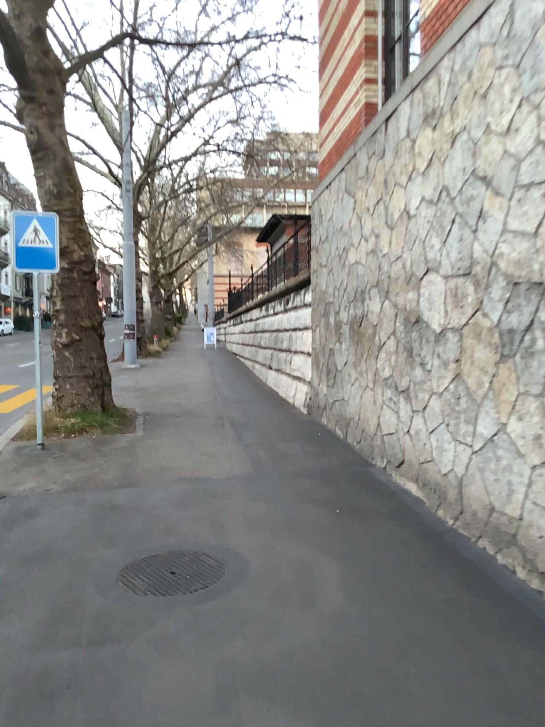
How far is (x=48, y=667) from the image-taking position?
9.09ft

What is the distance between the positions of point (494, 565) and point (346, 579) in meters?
0.93

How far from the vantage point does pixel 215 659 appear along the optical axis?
2.80m

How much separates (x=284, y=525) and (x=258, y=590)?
107 cm

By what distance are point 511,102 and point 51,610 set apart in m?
3.96

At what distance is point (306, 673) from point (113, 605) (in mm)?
1244

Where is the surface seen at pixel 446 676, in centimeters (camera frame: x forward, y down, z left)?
(261, 139, -76)

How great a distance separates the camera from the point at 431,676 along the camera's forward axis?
2615 millimetres

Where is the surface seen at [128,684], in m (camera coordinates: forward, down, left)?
(2.62, 1.44, 0.63)

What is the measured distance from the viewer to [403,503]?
4984mm

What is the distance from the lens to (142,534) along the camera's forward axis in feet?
14.5

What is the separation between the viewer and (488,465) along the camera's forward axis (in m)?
4.00

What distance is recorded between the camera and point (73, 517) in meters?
4.78

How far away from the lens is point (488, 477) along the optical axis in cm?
400

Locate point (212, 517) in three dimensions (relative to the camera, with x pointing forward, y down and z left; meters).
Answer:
(4.77, 1.28, 0.47)

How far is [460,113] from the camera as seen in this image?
14.3 ft
